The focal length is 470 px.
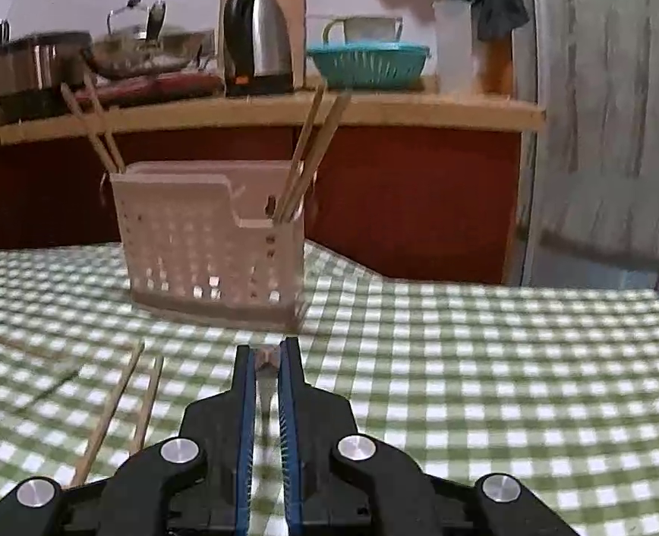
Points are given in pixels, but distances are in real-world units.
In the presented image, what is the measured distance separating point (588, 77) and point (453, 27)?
720 millimetres

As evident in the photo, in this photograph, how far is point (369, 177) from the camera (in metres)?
0.759

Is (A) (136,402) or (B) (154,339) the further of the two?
(B) (154,339)

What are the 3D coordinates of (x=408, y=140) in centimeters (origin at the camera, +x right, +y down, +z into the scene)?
(13.1, -20.2, 72.2)

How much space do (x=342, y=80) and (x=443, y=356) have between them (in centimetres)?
78.8

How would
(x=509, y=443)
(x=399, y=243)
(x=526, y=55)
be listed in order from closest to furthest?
(x=509, y=443) < (x=399, y=243) < (x=526, y=55)

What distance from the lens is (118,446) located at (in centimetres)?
28.2

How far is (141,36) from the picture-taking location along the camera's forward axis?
884 mm

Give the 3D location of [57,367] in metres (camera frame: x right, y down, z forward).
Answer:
(-0.241, 0.093, 0.361)

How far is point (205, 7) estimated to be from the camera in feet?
3.968

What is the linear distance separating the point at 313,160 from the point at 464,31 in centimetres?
78.5

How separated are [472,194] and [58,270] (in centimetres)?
64.5

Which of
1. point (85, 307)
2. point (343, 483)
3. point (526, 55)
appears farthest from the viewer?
point (526, 55)

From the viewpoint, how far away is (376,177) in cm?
75.7

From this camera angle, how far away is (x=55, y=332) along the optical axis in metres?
0.415

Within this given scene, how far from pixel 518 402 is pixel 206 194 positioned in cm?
31.0

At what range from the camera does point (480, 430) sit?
0.307m

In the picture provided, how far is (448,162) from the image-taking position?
725 mm

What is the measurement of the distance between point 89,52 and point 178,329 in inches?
34.40

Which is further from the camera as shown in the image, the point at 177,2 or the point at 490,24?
the point at 177,2

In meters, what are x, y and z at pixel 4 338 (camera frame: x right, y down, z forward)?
(-0.331, 0.079, 0.391)

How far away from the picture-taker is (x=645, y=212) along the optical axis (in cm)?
140.6

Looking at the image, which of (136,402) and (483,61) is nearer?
(136,402)
